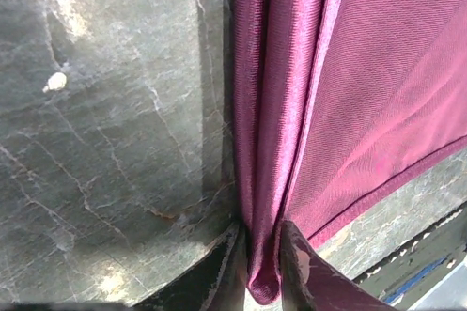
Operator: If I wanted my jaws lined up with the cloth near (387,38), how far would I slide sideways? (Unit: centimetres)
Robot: right 4.7 centimeters
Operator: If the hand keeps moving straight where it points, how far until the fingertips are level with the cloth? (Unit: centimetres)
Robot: 5.2 centimeters
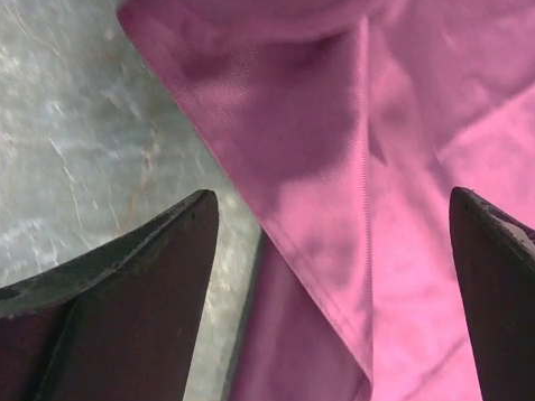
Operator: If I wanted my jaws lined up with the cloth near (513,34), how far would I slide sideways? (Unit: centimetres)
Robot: right 8.5 centimeters
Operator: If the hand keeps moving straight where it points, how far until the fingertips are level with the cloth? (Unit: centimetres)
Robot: 10.2 centimeters
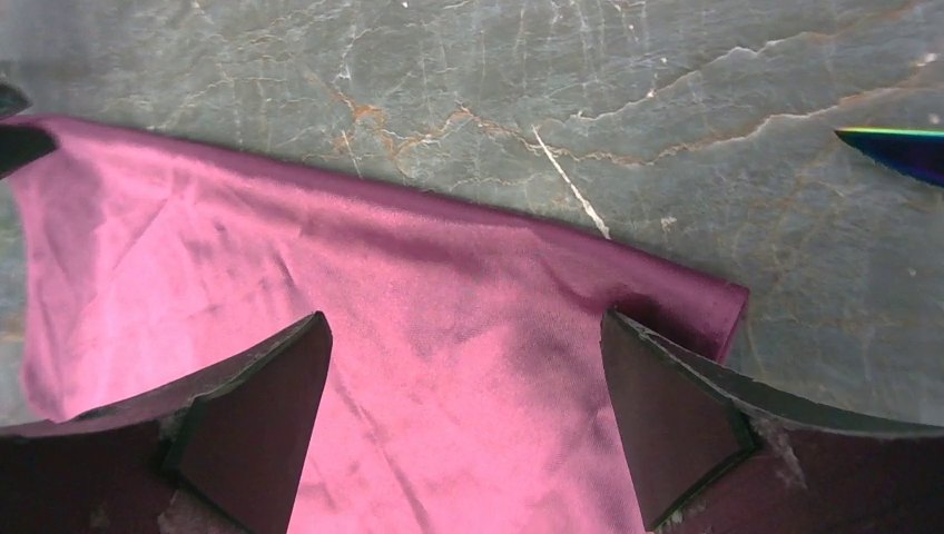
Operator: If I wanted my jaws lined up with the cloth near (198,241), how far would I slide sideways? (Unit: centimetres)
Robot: left 15.1 centimeters
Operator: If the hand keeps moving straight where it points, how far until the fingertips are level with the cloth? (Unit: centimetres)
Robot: 10.1 centimeters
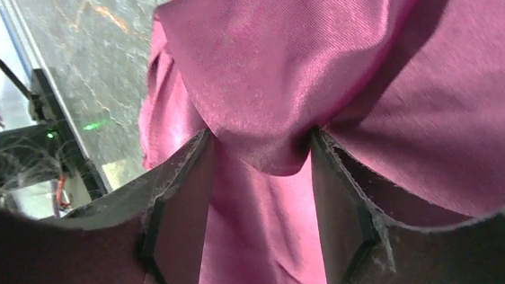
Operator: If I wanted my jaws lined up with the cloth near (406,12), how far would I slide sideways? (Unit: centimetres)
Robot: right 4.5 centimeters
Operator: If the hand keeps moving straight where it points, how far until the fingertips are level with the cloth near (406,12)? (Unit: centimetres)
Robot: 1.3 centimeters
